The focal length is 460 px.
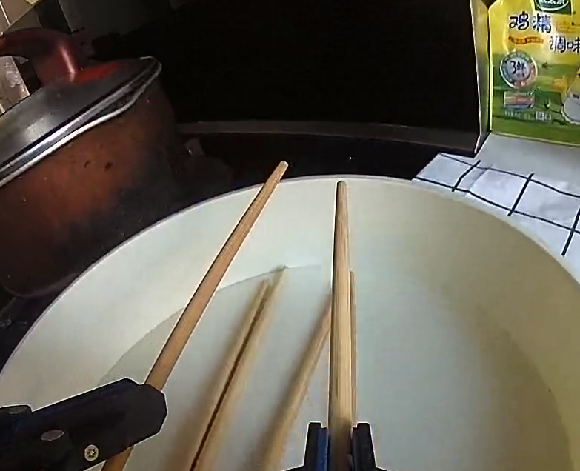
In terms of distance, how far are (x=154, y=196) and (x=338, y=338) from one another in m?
0.188

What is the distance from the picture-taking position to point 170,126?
312 mm

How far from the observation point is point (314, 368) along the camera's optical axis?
0.217 m

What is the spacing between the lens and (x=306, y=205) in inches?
10.03

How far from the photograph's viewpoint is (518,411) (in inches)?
6.60

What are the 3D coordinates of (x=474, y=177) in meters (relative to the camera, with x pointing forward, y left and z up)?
(0.332, -0.140, 0.050)

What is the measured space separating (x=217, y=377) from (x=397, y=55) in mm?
321

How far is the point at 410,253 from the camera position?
0.237 m

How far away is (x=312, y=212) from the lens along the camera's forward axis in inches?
10.07

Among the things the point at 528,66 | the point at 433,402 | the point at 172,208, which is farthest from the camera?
the point at 528,66

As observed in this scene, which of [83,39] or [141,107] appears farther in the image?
[83,39]

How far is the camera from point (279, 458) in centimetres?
18.3

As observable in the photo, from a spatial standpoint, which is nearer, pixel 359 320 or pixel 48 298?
pixel 359 320

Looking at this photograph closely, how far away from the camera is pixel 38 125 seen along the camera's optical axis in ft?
0.792

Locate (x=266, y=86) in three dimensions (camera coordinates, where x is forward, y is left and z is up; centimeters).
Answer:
(50.9, 3.0, 17.4)

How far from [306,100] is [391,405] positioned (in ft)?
1.234

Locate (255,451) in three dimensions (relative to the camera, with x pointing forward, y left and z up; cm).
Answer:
(18.9, 1.7, -9.7)

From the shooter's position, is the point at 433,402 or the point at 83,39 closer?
the point at 433,402

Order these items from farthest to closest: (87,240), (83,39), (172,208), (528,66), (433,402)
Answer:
1. (83,39)
2. (528,66)
3. (172,208)
4. (87,240)
5. (433,402)

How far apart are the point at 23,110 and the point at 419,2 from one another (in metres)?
0.317

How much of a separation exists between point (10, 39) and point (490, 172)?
0.367 metres

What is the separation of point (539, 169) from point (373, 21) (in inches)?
7.78

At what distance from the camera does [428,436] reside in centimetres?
17.2
